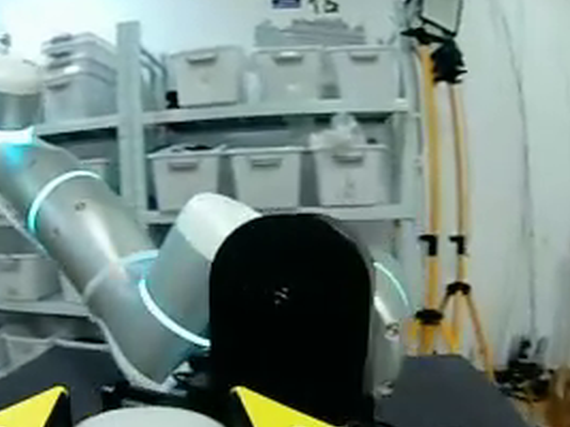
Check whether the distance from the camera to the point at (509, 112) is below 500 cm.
Yep.

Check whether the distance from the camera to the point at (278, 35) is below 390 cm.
Yep.

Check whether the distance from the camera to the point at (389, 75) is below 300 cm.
Yep.

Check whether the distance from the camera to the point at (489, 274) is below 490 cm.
Yep.

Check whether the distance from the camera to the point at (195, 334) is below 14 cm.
Nope.

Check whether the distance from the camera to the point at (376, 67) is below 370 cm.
Yep.

